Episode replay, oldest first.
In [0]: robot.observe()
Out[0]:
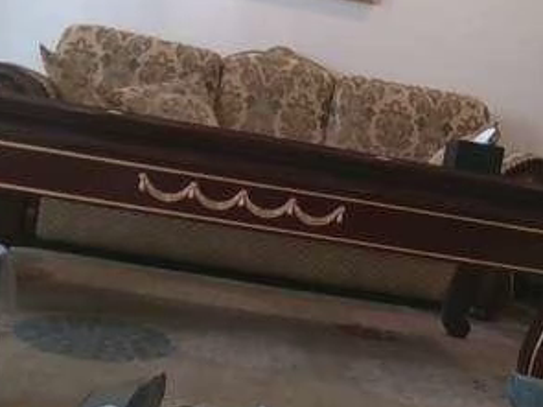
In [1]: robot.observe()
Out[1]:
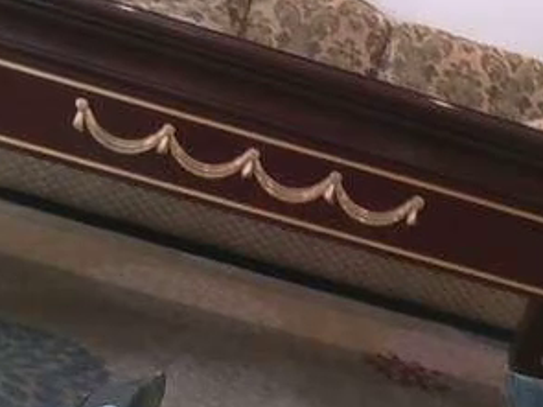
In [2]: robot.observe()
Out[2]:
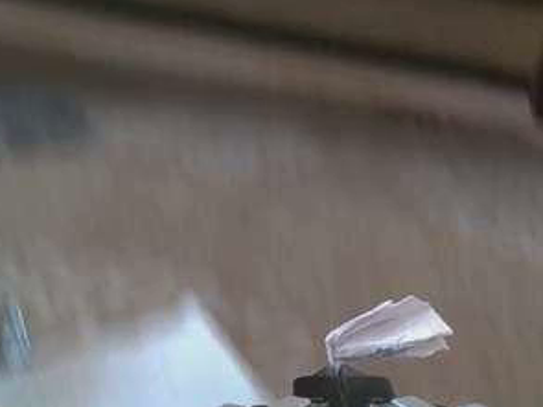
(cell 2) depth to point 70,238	0.65m
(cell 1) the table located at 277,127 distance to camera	0.91m
